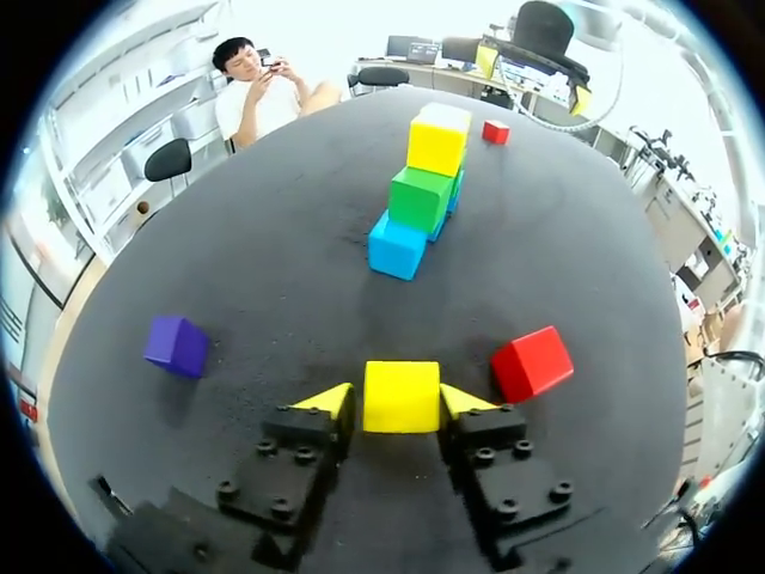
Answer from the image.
(1) Report the depth value at the blue cube @ 397,245. Measure in centimetres. Round it.
Solution: 15 cm
(2) Report the depth value at the yellow cube @ 402,391. Measure in centimetres. Round it.
Solution: 10 cm
(3) Report the depth value at the red cube @ 532,364. Measure in centimetres. Round it.
Solution: 11 cm
(4) Report the depth value at the purple cube @ 184,347. Measure in centimetres. Round it.
Solution: 11 cm
(5) Report the depth value at the green cube @ 421,191. Measure in centimetres. Round it.
Solution: 13 cm
(6) need width of the blue cube @ 397,245
Measure in centimetres. Round it.
Solution: 3 cm
(7) How far would I have to move to get from the yellow cube @ 402,391 to the purple cube @ 184,347 in a straight line? Measure in centimetres. Round it.
Solution: 13 cm
(8) What's the straight distance from the red cube @ 532,364 over to the blue cube @ 397,245? Measure in centimetres. Round it.
Solution: 10 cm
